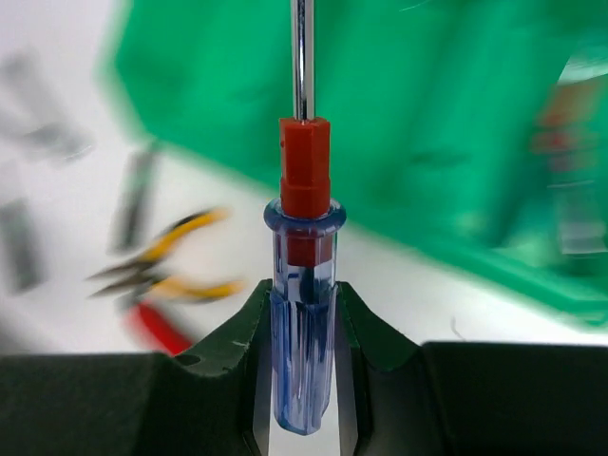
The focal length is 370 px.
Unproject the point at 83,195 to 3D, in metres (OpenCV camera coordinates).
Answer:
(-0.226, -0.035, 0.371)

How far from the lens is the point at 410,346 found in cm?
8.3

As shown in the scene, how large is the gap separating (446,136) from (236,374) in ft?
0.79

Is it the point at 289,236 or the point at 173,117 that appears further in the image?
the point at 173,117

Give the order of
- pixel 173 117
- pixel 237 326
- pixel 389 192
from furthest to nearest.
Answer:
pixel 173 117
pixel 389 192
pixel 237 326

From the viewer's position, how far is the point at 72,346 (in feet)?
1.24

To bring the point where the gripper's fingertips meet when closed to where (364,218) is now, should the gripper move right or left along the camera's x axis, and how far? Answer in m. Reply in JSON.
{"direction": "right", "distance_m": 0.038}

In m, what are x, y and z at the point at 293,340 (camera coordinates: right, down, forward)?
(-0.005, 0.034, 0.116)

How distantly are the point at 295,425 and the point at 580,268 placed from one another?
200mm

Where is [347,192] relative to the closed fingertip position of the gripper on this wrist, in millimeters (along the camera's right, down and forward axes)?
(30, -51, 124)

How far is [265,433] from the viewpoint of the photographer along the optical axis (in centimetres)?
10.4

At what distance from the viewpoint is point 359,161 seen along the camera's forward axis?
28.0cm

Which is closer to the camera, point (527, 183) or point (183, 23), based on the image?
point (527, 183)

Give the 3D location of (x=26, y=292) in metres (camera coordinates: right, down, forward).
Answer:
(-0.306, 0.067, 0.399)

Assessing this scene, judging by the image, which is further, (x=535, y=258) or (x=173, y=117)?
(x=173, y=117)

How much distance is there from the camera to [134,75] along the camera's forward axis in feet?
0.92

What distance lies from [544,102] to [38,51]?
1.557ft

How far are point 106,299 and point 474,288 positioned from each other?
33.0 cm

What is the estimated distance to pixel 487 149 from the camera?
0.25m

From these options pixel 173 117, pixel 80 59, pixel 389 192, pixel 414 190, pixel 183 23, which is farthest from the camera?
pixel 80 59

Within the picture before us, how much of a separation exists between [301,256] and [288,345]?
0.03 m

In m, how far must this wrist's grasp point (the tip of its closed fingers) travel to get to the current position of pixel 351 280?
0.14

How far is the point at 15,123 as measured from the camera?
0.40 metres

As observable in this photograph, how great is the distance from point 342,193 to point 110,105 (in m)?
0.25

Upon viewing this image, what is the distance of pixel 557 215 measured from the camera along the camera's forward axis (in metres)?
0.23

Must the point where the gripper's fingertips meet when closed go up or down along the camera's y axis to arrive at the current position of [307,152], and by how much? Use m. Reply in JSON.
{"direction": "up", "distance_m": 0.043}

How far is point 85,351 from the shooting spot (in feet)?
1.27
